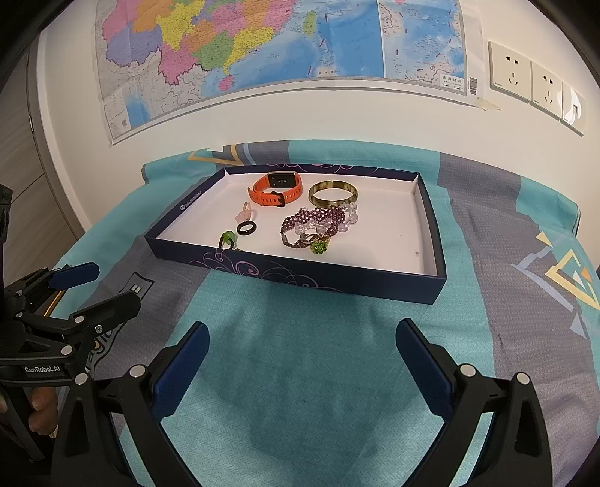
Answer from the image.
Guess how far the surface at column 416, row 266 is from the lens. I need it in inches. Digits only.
7.4
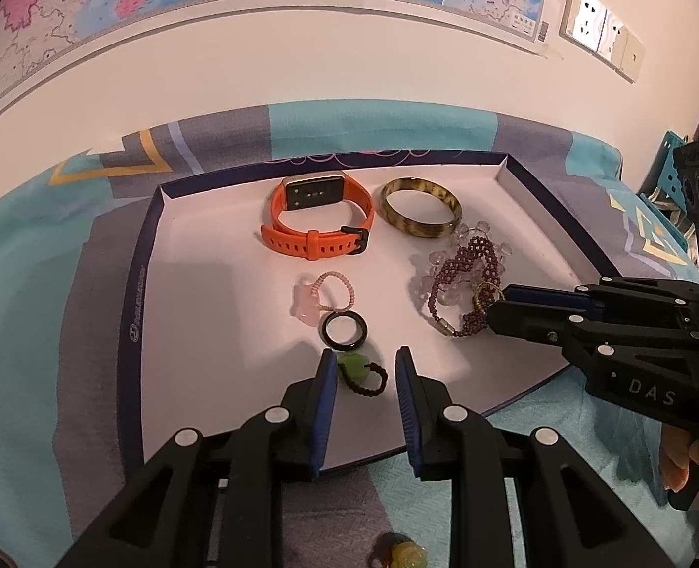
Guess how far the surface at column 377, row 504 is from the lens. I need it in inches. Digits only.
4.0
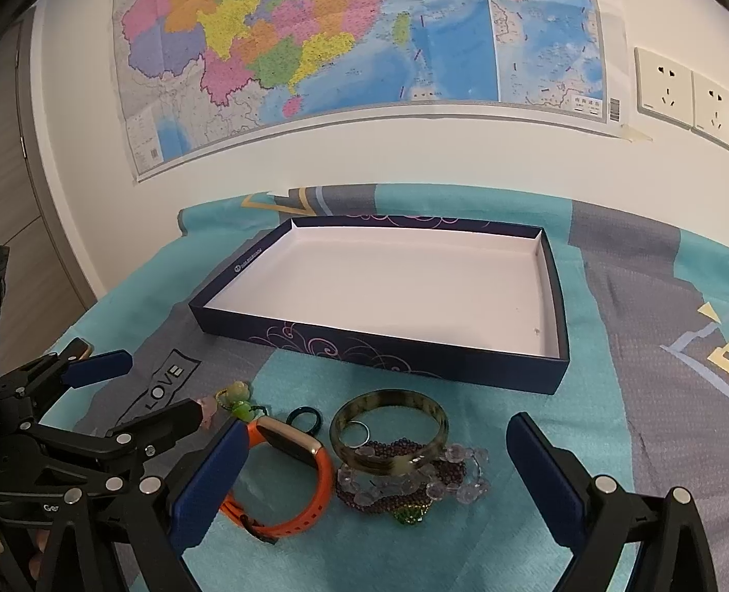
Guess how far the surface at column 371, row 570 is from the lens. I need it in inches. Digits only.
4.0
